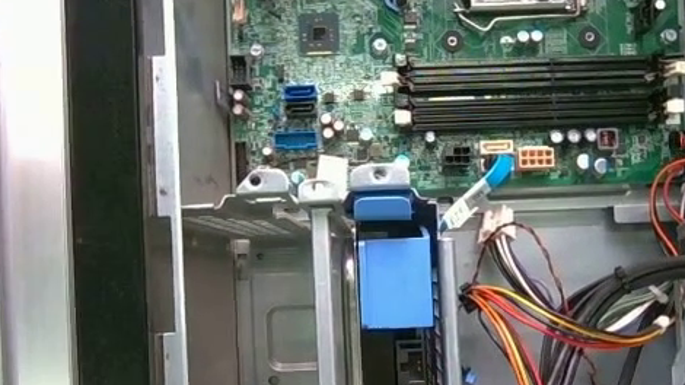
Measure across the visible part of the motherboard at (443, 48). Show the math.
Actual span: about 24.6 cm
Opposite edges: (231, 48), (679, 48)
Apparent span = 679 - 231 = 448 px
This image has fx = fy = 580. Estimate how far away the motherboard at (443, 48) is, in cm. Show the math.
Depth = focal length * actual span / apparent span = 580 * 24.6 / 448 = 31.8 cm
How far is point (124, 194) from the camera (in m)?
0.153
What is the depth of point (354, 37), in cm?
31.3
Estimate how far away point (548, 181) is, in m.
0.314
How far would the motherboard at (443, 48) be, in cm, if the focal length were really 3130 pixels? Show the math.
Depth = focal length * actual span / apparent span = 3130 * 24.6 / 448 = 171.9 cm
